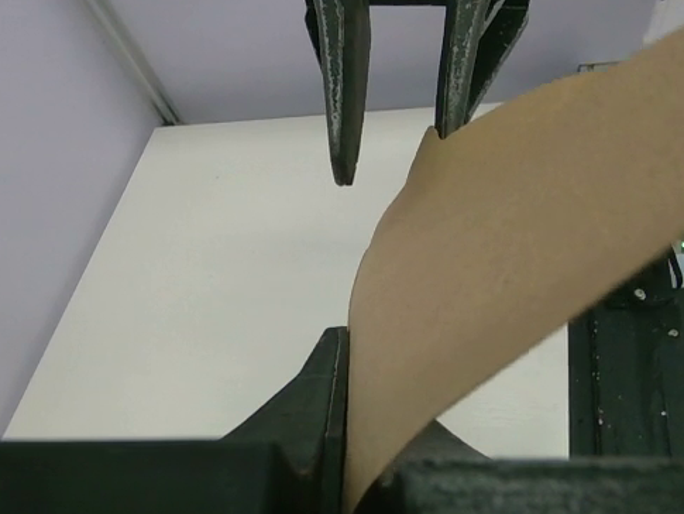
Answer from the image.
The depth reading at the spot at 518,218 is 8.4 cm.
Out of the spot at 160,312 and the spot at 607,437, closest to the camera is the spot at 607,437.
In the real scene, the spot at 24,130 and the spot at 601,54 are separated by 83.5 cm, point to point.
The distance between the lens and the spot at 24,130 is 77.4 cm.
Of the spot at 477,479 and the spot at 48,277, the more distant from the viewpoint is the spot at 48,277.
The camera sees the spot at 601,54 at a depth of 81.0 cm.
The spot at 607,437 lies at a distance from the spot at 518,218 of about 54.0 cm.
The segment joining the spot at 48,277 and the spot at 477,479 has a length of 89.2 cm.
